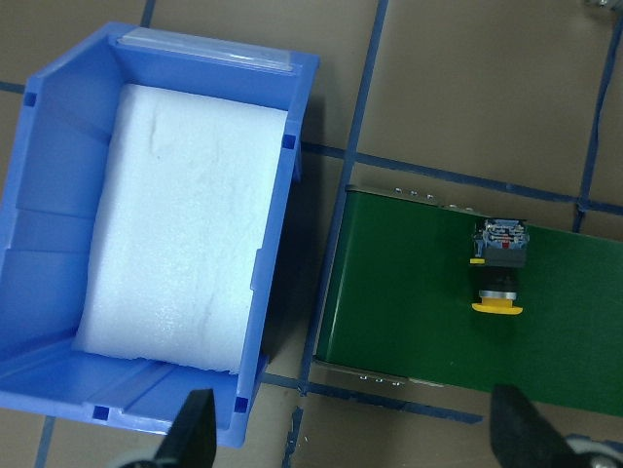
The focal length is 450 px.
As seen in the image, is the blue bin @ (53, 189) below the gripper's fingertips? No.
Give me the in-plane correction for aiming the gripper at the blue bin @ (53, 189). Move 0.223 meters left and 0.071 meters up.
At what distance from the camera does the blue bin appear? Depth: 0.360 meters.
